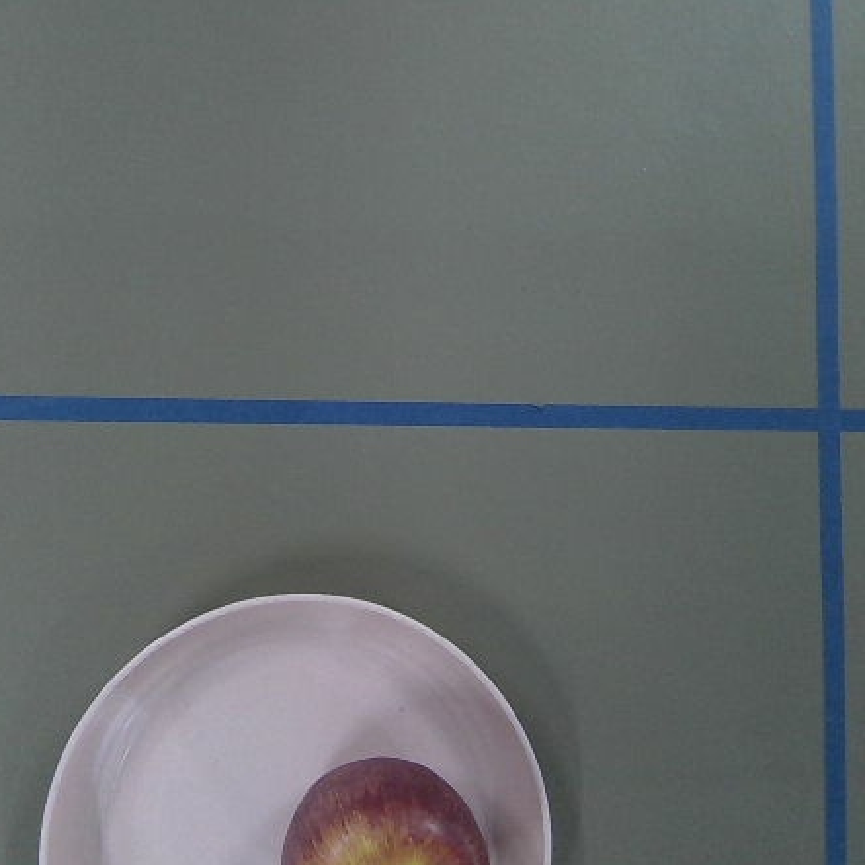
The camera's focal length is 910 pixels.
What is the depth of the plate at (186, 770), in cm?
35.7
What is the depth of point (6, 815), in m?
0.374
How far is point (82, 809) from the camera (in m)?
0.361
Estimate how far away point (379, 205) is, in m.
0.395
